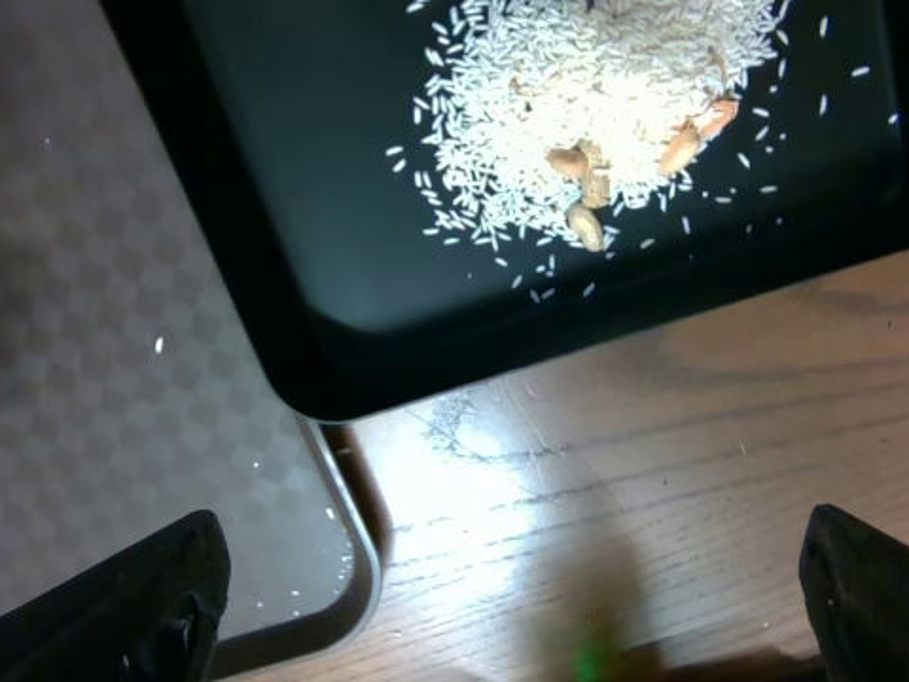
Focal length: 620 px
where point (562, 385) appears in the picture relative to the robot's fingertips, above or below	above
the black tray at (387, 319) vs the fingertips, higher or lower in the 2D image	higher
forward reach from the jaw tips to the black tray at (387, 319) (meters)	0.167
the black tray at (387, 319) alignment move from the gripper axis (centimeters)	4.9 left, 2.9 down
